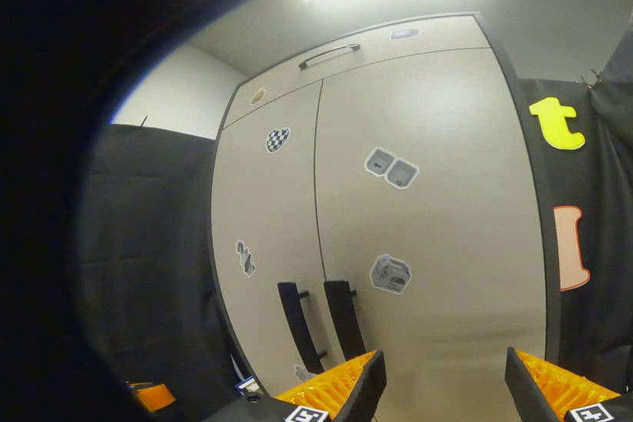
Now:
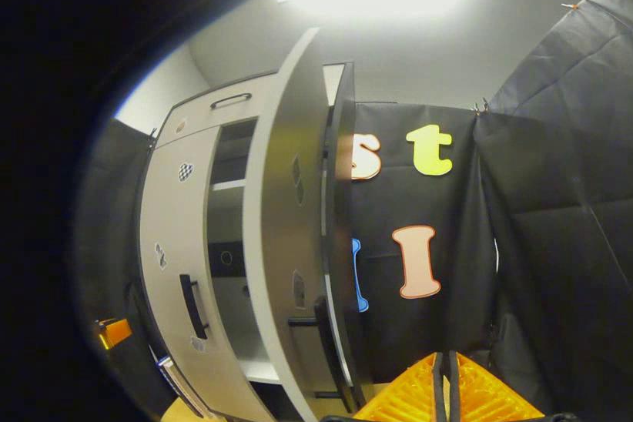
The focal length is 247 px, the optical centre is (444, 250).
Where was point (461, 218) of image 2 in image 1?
[603, 197]
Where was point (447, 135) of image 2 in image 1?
[568, 107]
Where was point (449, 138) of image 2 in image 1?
[572, 111]
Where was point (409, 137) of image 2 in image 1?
[532, 110]
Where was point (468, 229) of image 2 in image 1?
[614, 209]
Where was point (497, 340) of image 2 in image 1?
out of view
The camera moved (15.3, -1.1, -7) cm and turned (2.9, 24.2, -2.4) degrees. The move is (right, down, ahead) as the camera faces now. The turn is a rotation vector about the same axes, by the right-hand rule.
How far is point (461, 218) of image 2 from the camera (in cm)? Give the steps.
Match in image 1: (603, 197)
Lens distortion: too large to triangulate
Depth by eye: about 94.9 cm
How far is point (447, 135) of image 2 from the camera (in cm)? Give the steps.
Match in image 1: (568, 107)
Lens distortion: too large to triangulate
Depth by eye: about 93.9 cm
